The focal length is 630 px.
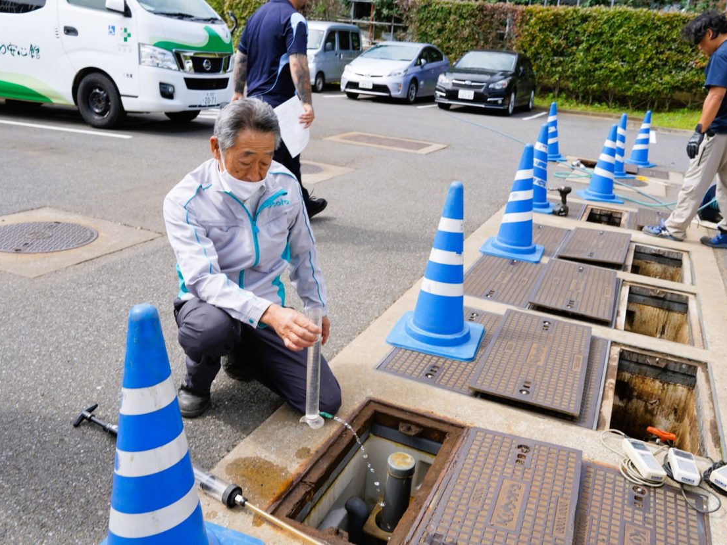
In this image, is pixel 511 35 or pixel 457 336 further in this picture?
pixel 511 35

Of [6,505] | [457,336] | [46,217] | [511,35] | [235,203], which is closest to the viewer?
[6,505]

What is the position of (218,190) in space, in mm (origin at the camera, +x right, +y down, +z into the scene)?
(-588, -330, 2547)

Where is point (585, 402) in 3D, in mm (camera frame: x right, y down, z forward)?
(1047, 615, 2944)

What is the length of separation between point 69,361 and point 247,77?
2.85 metres

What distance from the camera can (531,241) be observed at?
501cm

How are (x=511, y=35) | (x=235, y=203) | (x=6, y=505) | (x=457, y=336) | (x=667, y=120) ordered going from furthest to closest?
(x=511, y=35), (x=667, y=120), (x=457, y=336), (x=235, y=203), (x=6, y=505)

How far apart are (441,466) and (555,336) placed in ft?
4.74

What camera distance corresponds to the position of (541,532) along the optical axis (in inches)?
82.4

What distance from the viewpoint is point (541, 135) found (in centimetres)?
665

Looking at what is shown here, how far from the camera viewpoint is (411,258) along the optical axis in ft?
16.0

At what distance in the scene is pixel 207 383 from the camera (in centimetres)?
270

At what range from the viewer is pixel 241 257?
262 cm

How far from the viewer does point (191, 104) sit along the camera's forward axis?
8.99 m

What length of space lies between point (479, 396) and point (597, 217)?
436 centimetres

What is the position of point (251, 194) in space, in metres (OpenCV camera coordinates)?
(-0.46, -0.32, 2.58)

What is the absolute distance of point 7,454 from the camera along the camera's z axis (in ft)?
7.84

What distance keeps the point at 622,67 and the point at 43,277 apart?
17.3 m

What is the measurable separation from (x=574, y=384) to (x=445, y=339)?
0.70m

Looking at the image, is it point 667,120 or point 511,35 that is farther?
point 511,35

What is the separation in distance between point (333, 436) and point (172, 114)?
882 centimetres

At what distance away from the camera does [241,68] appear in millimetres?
4981

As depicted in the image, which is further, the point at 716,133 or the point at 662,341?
the point at 716,133
